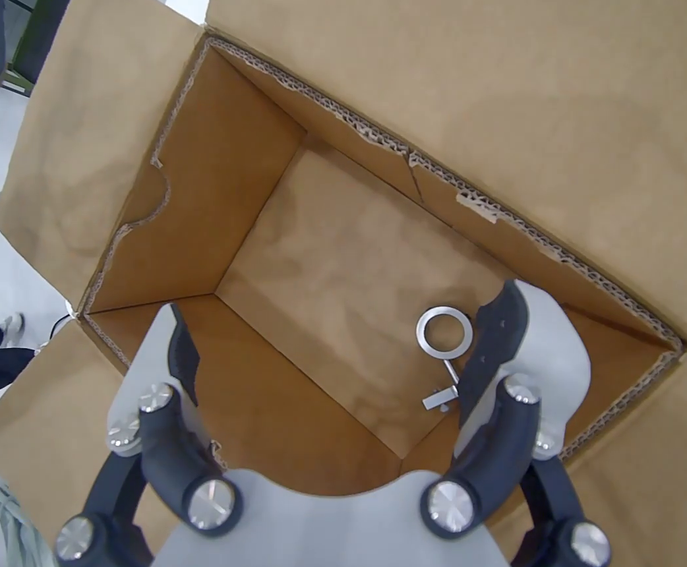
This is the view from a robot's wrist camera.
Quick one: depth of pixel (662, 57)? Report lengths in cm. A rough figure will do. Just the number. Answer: 9
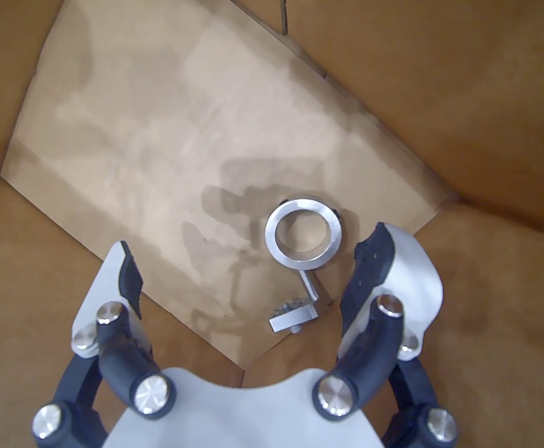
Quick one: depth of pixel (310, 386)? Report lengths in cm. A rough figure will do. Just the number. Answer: 6
